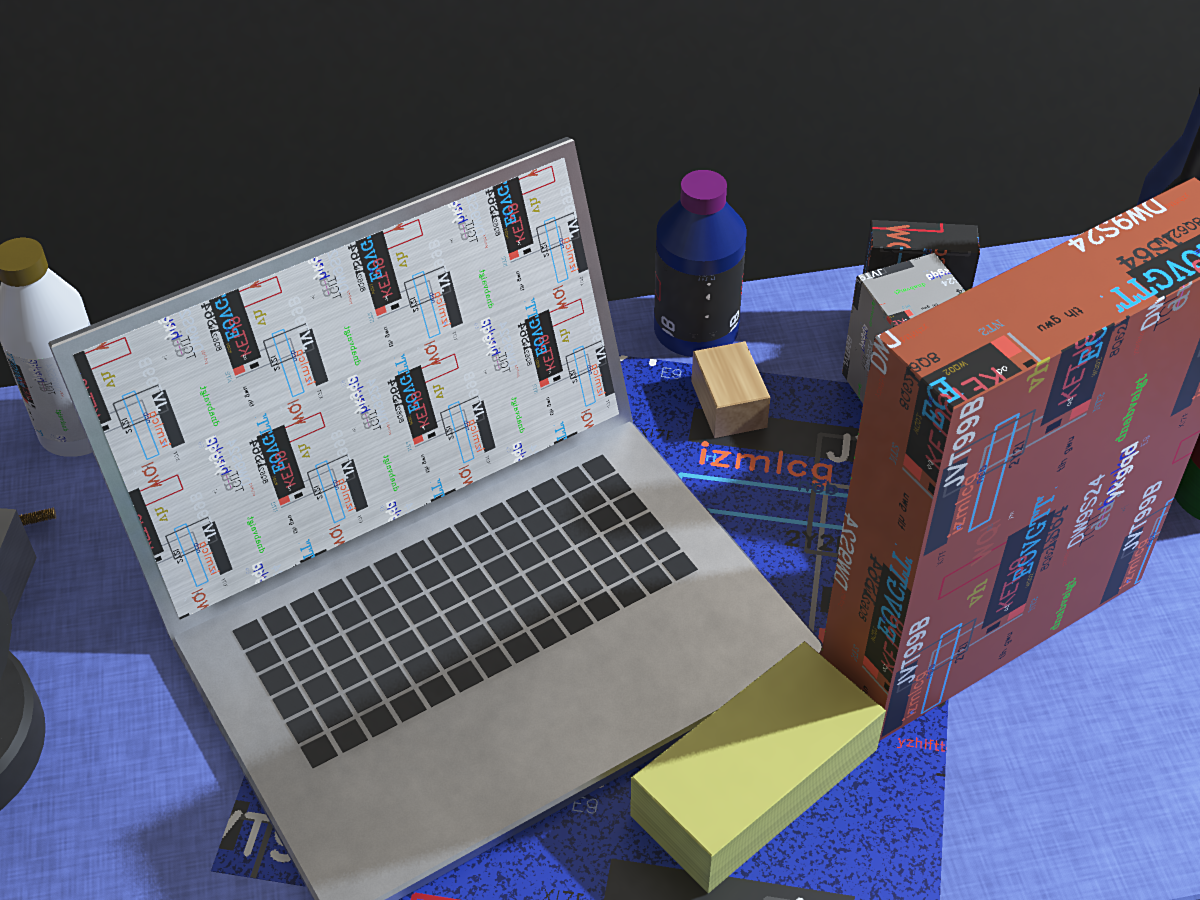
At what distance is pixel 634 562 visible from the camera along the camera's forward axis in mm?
1040

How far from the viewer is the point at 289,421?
38.98 inches

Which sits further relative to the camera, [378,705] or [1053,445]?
[378,705]

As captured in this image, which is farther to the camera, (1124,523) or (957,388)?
(1124,523)

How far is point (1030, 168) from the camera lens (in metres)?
1.610

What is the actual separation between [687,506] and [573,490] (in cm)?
7.4

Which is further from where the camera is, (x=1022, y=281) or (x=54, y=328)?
(x=54, y=328)

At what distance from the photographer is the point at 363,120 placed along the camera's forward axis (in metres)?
1.415

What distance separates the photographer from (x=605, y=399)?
3.612 ft

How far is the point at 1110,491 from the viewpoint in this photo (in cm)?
91.9

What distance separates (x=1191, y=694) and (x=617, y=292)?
2.544 ft

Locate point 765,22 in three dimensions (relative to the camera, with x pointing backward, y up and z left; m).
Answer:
(-1.421, 0.363, -0.140)

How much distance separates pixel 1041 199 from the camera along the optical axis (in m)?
1.644

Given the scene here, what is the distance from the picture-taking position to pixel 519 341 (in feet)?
3.445

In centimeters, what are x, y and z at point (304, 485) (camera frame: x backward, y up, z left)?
(-101.2, -2.1, 17.9)

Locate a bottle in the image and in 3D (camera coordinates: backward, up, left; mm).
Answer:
[699, 267], at (-1111, 121, -66)

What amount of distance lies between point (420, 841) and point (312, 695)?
117mm

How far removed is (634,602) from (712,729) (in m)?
0.121
